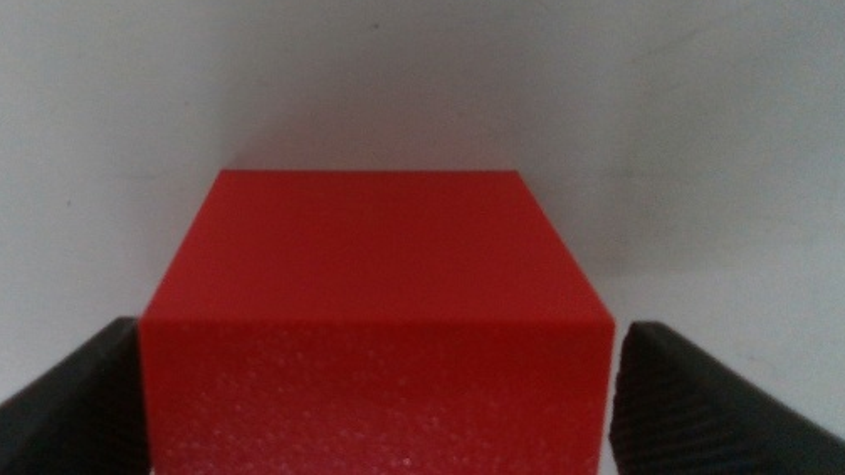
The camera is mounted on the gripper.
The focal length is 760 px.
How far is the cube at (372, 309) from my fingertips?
41 millimeters
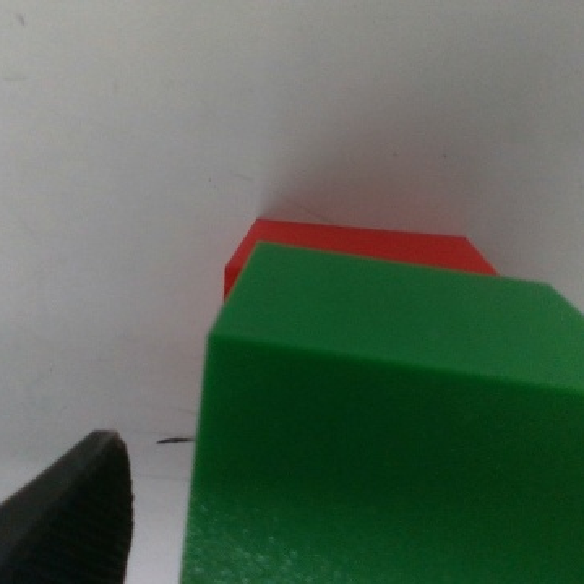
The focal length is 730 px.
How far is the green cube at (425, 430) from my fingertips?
51 millimeters
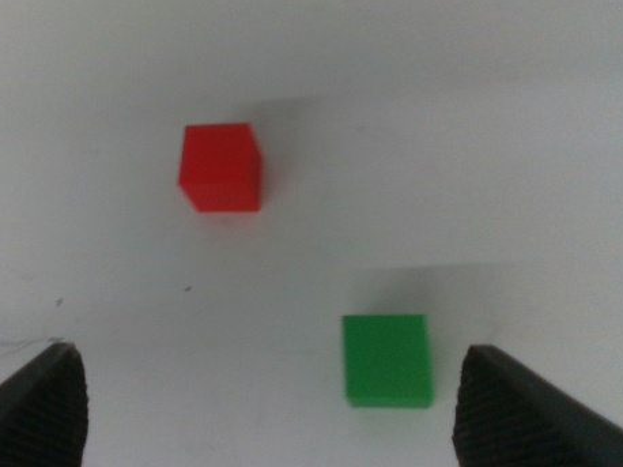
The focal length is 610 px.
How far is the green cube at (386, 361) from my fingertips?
251 millimeters
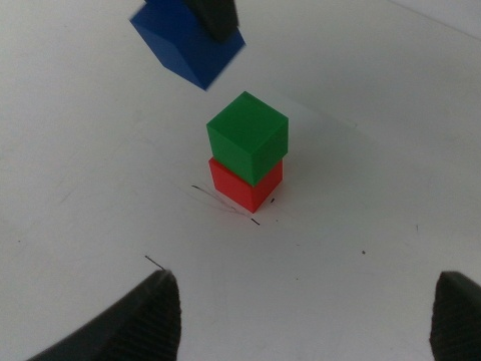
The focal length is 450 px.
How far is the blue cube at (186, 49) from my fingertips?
215 millimeters
